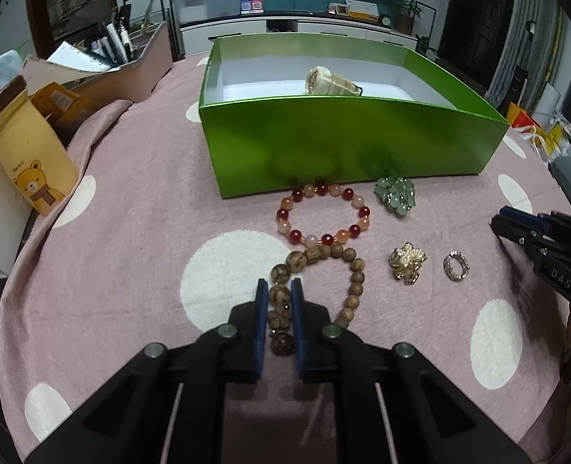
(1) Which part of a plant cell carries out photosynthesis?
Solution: Photosynthesis is carried out in the chloroplasts.
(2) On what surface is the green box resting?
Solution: A pink cloth with white dots.
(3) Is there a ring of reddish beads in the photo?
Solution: Yes, a ring of reddish beads is visible.
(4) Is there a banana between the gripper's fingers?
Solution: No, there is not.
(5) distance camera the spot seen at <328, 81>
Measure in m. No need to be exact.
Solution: around 0.21 m
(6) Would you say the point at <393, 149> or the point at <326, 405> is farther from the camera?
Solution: the point at <393, 149>
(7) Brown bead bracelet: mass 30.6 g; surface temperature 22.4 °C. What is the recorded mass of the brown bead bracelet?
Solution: The recorded mass of the brown bead bracelet is 30.6 g.
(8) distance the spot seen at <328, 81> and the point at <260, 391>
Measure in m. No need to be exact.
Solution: around 0.27 m
